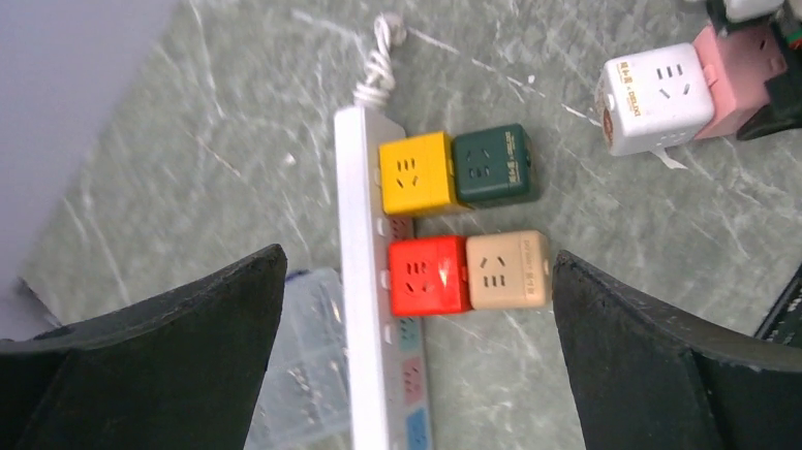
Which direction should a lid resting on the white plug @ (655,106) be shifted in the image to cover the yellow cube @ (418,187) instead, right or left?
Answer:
Left.
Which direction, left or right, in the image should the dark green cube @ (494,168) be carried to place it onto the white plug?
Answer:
Right.
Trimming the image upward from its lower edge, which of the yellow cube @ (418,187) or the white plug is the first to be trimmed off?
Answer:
The yellow cube.
